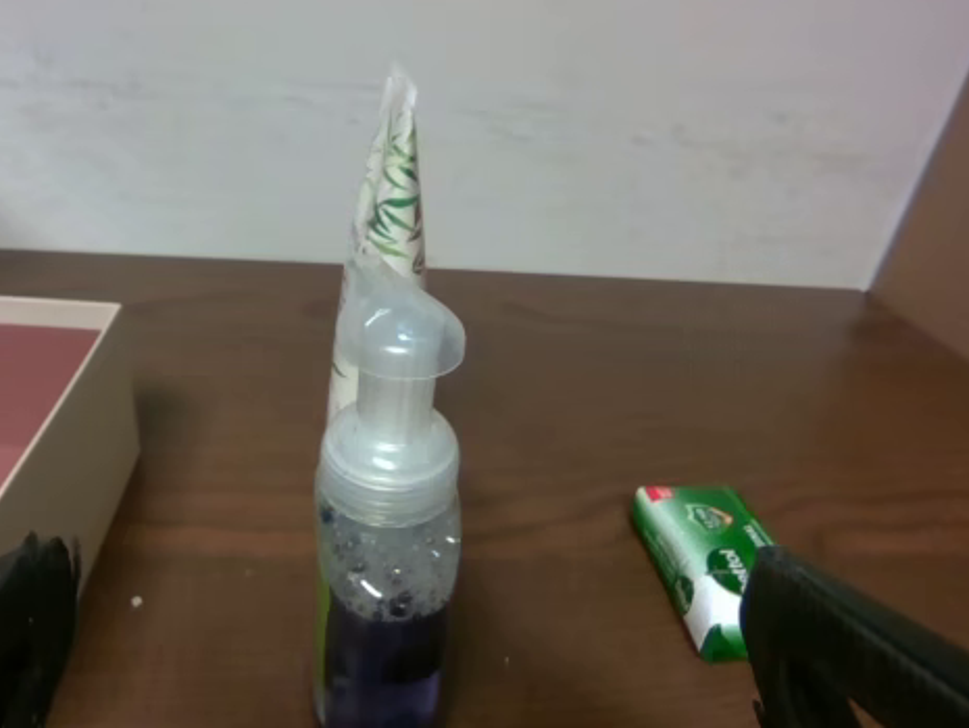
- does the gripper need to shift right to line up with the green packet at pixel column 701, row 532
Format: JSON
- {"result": true}
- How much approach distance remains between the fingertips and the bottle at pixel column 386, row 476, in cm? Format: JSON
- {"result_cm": 8.1}
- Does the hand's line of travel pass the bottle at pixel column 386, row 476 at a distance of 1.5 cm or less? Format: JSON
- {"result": false}
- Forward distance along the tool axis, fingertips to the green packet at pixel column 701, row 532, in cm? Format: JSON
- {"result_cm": 18.1}
